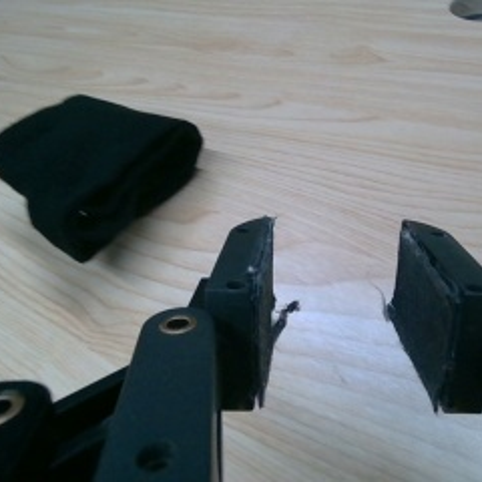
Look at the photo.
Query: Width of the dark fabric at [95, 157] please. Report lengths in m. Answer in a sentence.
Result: The dark fabric at [95, 157] measures 0.072 m across.
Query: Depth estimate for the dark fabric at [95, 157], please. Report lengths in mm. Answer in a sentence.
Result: The estimated depth of the dark fabric at [95, 157] from the camera is 200 mm.
